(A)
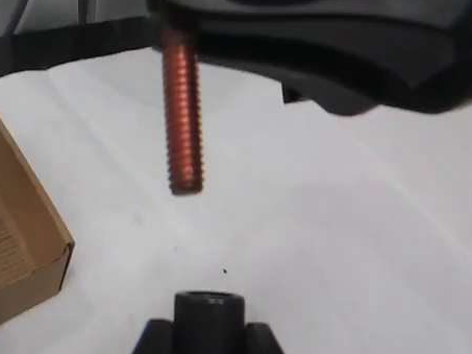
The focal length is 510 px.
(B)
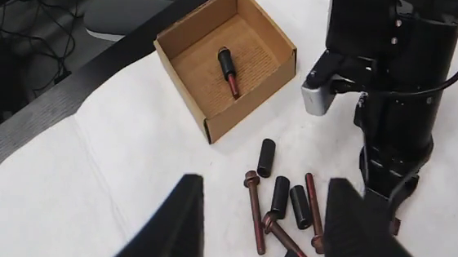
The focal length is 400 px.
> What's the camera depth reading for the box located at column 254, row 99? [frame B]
about 461 mm
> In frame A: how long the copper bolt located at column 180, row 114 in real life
about 35 mm
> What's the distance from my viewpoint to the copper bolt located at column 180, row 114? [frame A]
about 108 mm
